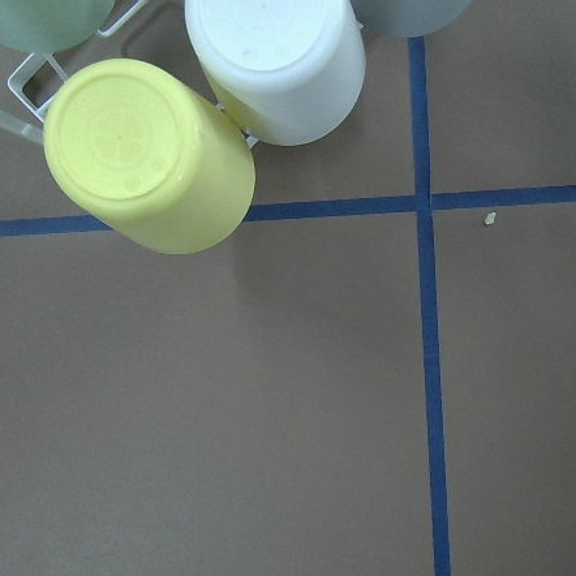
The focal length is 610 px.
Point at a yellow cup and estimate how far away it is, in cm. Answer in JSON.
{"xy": [142, 153], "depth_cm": 21.4}
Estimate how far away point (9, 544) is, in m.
0.39
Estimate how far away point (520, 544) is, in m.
0.37
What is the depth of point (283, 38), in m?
0.21
